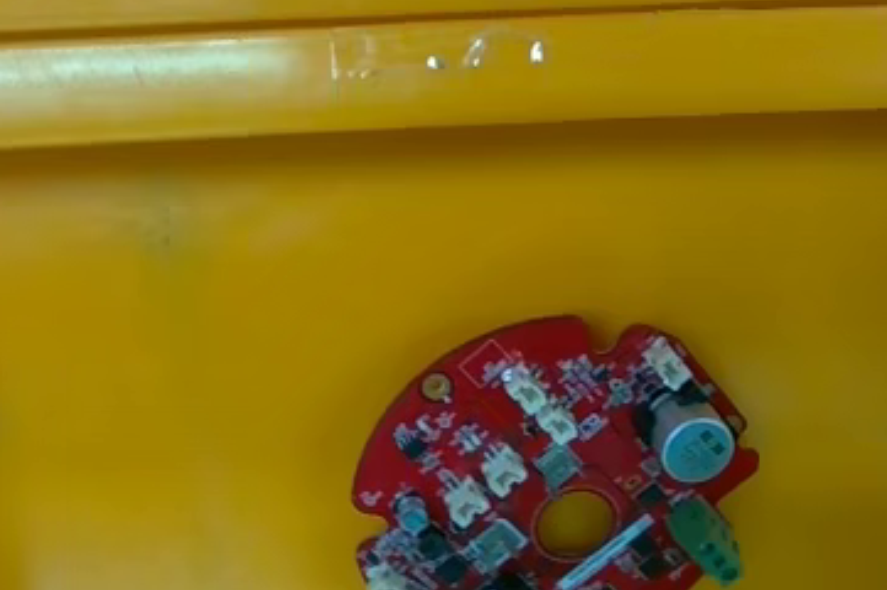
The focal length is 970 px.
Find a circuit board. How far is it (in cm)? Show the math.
Location: (463, 475)
Edge pixels: (357, 476), (728, 492)
Apparent span = √((728 − 357)² + (492 − 476)²) = 371 px
Real span ≈ 8.7 cm
Distance = focal length × real span / apparent span = 970 × 8.7 / 371 = 22.7 cm
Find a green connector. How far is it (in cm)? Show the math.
Location: (696, 529)
Edge pixels: (674, 505), (740, 571)
Apparent span = √((740 − 674)² + (571 − 505)²) = 93 px
Real span ≈ 2.2 cm
Distance = focal length × real span / apparent span = 970 × 2.2 / 93 = 22.9 cm
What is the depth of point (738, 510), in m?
0.237
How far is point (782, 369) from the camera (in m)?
0.226
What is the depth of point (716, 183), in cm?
21.2
